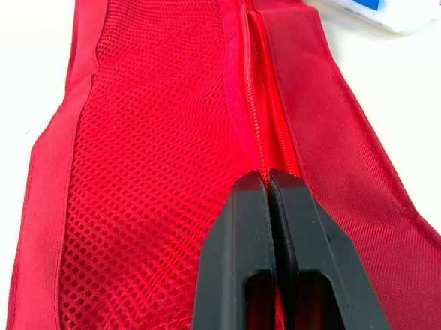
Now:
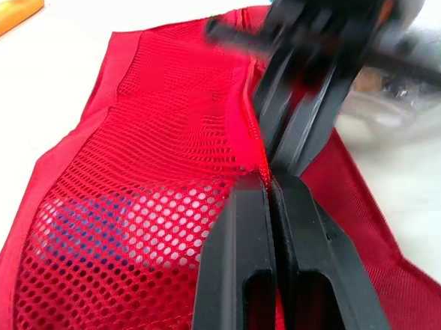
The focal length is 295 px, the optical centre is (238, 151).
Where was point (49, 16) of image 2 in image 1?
out of view
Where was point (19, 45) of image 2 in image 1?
out of view
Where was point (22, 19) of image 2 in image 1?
out of view
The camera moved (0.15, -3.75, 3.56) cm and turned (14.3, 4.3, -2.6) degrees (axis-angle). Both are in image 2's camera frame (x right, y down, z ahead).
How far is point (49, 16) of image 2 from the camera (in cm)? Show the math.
Match in image 1: out of view, so can't triangulate
Depth by eye ≈ 43.5 cm
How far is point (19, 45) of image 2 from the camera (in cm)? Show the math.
Match in image 1: out of view, so can't triangulate
Depth by eye ≈ 36.5 cm
